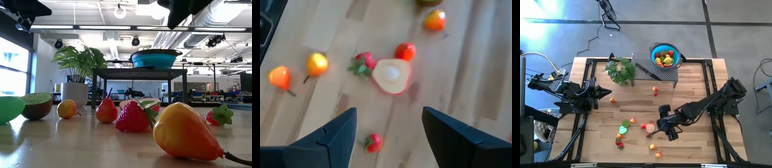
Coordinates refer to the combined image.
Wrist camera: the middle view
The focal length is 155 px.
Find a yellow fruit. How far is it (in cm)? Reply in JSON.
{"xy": [316, 64], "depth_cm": 22.4}
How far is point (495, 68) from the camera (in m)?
0.27
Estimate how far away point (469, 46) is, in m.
0.27
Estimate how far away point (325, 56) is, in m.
0.25
